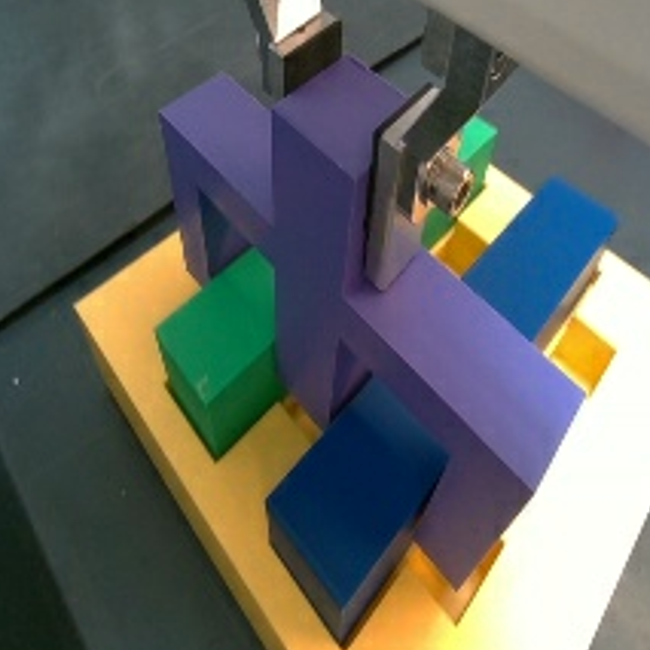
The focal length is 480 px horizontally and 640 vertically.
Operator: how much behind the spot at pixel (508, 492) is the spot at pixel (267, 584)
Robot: 1.9 inches
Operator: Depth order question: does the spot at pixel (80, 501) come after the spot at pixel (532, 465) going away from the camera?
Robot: Yes
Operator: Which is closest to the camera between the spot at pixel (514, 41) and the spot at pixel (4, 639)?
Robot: The spot at pixel (514, 41)
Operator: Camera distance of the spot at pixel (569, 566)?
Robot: 7.2 inches
